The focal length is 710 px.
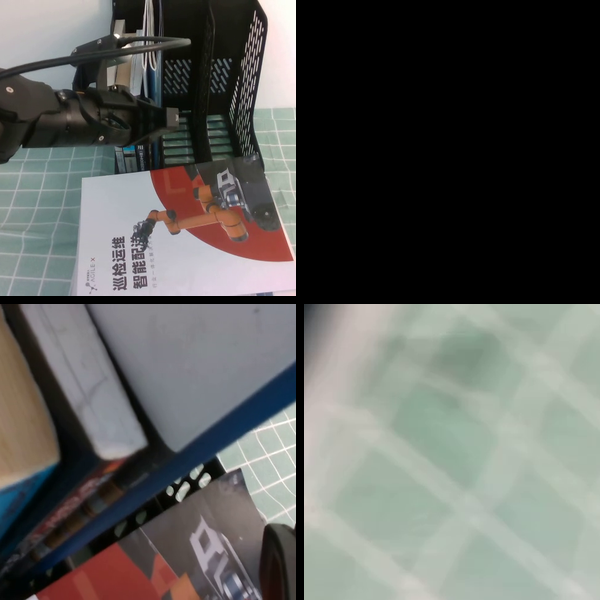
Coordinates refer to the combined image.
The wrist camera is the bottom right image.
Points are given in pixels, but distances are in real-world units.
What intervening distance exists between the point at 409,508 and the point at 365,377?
0.05 meters

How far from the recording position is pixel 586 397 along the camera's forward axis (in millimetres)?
320

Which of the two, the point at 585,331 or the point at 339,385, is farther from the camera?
the point at 585,331

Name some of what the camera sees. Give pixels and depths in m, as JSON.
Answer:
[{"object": "cloth", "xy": [502, 499], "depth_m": 0.290}]

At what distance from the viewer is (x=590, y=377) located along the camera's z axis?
32.3cm

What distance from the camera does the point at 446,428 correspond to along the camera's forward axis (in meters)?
0.28

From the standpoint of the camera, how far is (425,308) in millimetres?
291

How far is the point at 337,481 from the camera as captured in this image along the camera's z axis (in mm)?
266

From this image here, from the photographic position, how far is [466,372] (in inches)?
11.62

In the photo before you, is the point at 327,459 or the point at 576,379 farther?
the point at 576,379

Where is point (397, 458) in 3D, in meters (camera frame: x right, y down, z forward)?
(-0.021, 0.003, 0.276)

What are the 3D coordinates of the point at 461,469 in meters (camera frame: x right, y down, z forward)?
(0.004, 0.007, 0.285)

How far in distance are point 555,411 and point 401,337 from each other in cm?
7.6

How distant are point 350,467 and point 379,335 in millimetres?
55

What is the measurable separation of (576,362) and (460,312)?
59 mm

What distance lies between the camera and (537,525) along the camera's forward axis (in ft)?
0.96

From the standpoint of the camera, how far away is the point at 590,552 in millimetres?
302
